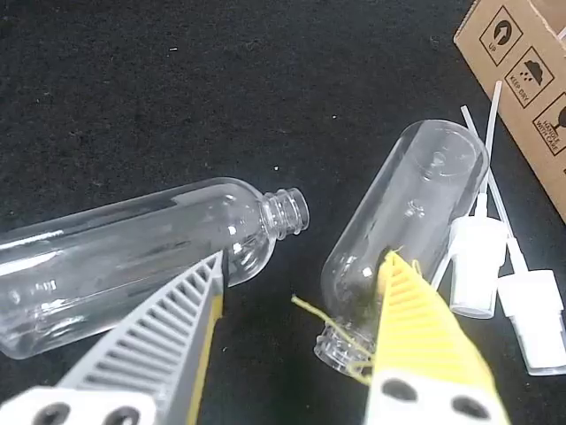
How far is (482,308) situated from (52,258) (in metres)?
0.17

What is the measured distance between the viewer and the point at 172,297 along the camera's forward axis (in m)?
0.11

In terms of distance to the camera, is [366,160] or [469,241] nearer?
[469,241]

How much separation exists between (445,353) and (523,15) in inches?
7.90

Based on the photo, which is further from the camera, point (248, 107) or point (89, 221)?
point (248, 107)

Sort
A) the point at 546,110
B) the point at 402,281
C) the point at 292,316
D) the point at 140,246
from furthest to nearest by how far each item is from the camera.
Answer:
1. the point at 546,110
2. the point at 292,316
3. the point at 140,246
4. the point at 402,281

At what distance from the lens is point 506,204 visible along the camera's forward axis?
0.21 meters

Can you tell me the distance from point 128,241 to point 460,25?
0.797 feet

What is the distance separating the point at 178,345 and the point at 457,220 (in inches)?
5.08

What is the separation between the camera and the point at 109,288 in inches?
5.38

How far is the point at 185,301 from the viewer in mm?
106

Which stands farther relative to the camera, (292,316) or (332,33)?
(332,33)

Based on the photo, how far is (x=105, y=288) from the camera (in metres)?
0.14

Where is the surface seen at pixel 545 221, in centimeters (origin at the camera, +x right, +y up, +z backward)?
(14.0, -0.8, -20.7)

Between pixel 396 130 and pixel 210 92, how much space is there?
10.5 centimetres

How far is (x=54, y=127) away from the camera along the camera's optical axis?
0.20 metres

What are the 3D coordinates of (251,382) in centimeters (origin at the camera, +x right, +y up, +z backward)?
(-0.8, -6.7, -15.5)

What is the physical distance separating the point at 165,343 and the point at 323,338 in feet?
0.23

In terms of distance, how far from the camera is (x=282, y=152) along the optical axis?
0.685 ft

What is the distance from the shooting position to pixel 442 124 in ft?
0.57

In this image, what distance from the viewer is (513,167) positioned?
222 millimetres

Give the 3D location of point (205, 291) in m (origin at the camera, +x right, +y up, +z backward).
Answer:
(-0.018, -0.023, -0.110)

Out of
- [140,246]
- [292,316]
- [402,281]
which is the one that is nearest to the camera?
[402,281]
